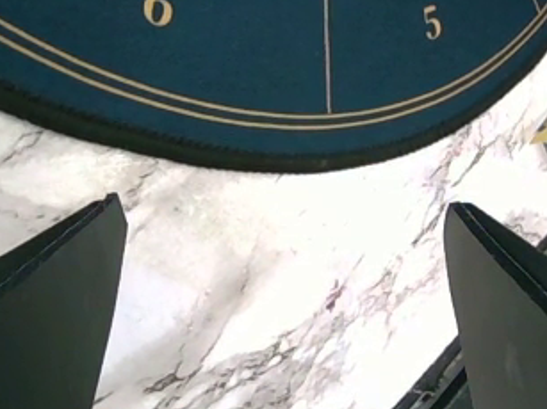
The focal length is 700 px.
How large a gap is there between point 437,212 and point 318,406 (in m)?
0.115

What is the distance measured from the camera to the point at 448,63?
13.72 inches

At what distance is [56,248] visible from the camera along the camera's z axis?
0.116 meters

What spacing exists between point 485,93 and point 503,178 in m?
0.055

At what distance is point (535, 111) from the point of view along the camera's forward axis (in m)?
0.405

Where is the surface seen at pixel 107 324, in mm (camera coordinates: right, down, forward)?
(-32, 23, 141)

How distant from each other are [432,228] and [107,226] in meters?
0.250

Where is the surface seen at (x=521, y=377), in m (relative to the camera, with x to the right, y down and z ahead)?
(0.035, 0.024, 0.098)

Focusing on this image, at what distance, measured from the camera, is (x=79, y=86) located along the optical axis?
0.794 feet

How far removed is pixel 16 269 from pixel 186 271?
17.5 centimetres

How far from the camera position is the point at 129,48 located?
25.1cm

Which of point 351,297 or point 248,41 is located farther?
point 351,297

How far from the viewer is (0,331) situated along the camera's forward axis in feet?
0.311

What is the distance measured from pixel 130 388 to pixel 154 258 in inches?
1.95

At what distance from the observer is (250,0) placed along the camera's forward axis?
27.7 cm

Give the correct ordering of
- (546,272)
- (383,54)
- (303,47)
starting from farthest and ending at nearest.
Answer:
(383,54) → (303,47) → (546,272)

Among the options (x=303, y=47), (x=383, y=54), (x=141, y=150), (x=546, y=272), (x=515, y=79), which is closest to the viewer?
(x=546, y=272)

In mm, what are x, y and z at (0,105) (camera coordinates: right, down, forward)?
(-88, -32, 230)

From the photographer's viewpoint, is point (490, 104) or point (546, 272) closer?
point (546, 272)

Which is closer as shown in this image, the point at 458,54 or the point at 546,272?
the point at 546,272

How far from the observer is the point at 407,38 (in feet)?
1.081

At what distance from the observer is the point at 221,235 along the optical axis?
28.9 centimetres

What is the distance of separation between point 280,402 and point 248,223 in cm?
8.4
